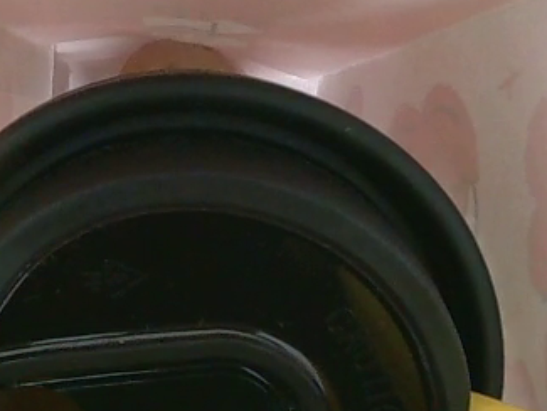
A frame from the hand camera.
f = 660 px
**Less than 0.05 m between the lens and pixel (179, 135)? Answer yes or no.**
no

**Less than 0.042 m between the lens and pixel (392, 275)? Answer yes or no.**
no

**Less than 0.04 m between the lens and pixel (340, 174)? Answer yes or no.**
no

**Less than 0.1 m between the lens and pixel (120, 194)? Answer yes or no.**
yes

**Less than 0.05 m between the lens and pixel (278, 282)? Answer yes or no.**
no

**Less than 0.06 m between the lens and pixel (290, 283)? Answer yes or no.**
no

**Pixel (290, 283) and pixel (90, 133): distance?**
approximately 0.033 m

**What's the distance between pixel (392, 275) and pixel (278, 282)?**
approximately 0.014 m

